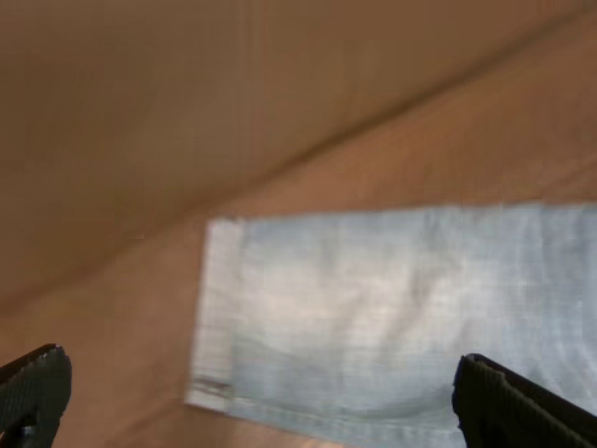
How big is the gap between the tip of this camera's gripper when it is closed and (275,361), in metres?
0.314

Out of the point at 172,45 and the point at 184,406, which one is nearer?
the point at 172,45

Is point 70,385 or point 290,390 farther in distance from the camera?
point 290,390

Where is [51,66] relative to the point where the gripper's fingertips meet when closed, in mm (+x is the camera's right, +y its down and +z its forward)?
(-117, -114, 100)

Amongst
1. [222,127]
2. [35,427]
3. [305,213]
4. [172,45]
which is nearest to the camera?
[35,427]

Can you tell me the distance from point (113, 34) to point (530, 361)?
45.0 cm

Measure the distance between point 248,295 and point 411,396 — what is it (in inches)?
7.23

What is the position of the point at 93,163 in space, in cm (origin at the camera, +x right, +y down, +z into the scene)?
(-14.5, -4.3, 27.4)

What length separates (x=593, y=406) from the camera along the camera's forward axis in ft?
1.312

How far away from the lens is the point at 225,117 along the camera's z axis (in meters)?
0.322

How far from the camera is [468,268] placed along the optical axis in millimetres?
449

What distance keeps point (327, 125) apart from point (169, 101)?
0.212 metres

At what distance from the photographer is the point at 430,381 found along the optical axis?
39.7 centimetres

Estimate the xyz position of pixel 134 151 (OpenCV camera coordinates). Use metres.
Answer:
(-0.121, -0.054, 0.290)

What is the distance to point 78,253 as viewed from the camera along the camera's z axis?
36.5cm

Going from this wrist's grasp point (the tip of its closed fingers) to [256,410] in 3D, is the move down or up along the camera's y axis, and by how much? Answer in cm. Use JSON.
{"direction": "down", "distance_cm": 13.9}

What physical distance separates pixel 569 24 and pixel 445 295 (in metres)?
0.467

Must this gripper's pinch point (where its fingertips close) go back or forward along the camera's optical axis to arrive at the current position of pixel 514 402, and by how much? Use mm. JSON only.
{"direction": "back", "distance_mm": 18}

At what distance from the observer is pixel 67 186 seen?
278 mm

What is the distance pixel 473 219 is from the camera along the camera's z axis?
47.4 cm

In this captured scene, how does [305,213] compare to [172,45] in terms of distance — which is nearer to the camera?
[172,45]

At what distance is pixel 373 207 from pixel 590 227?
0.245m

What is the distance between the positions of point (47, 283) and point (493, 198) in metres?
0.494

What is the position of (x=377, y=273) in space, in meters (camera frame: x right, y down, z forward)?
(0.083, 0.052, 0.438)

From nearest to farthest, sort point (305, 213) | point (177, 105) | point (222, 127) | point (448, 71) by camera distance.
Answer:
1. point (177, 105)
2. point (222, 127)
3. point (305, 213)
4. point (448, 71)

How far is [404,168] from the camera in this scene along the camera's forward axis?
496 mm

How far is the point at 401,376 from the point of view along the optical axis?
0.396 meters
